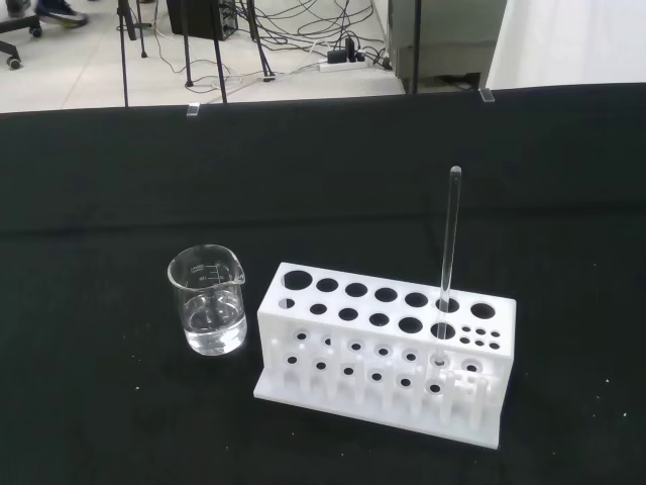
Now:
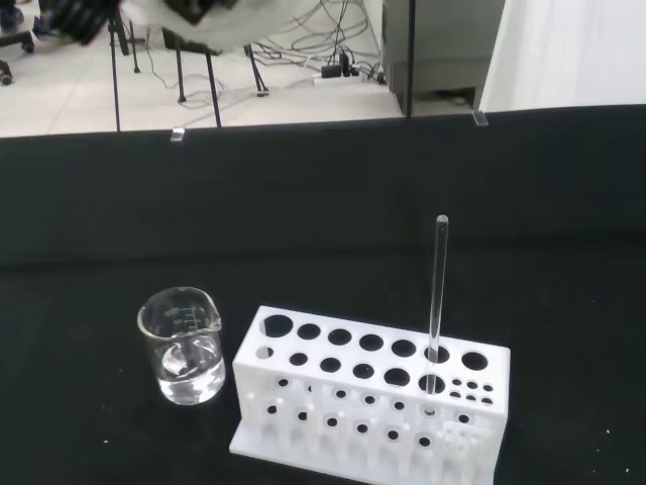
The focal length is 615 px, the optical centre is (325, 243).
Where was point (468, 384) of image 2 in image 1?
[477, 331]
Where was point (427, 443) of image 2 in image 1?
[437, 389]
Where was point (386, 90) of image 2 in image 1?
[391, 75]
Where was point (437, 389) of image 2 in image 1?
[448, 335]
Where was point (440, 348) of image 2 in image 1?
[450, 299]
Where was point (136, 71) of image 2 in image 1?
[143, 55]
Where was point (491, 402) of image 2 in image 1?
[498, 346]
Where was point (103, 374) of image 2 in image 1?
[132, 328]
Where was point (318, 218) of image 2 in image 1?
[331, 188]
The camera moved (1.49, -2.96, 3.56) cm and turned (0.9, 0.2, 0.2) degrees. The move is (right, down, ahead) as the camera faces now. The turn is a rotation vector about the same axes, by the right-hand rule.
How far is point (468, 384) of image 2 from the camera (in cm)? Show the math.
In image 1: (477, 331)
Lens distortion: small
With the camera's turn undone = (477, 331) rotated by (-0.9, -0.2, -0.2) degrees = (475, 340)
Shift in y = 340 - 384 = -44 px
Pixels from centre = 340 - 243 = 97 px
Depth = (focal length * move down - pixels from centre * move ahead) / shift = (615 * (-2.96) - 97 * 3.56) / (-44) = (-1820.4 - 345.32) / (-44) = -2165.72 / (-44) = 49.2 cm
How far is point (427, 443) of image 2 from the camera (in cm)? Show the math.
In image 1: (437, 389)
Lens distortion: small
With the camera's turn undone = (437, 389) rotated by (-0.9, -0.2, -0.2) degrees = (436, 399)
Shift in y = 399 - 443 = -44 px
Pixels from centre = 399 - 243 = 156 px
Depth = (focal length * move down - pixels from centre * move ahead) / shift = (615 * (-2.96) - 156 * 3.56) / (-44) = (-1820.4 - 555.36) / (-44) = -2375.76 / (-44) = 54.0 cm
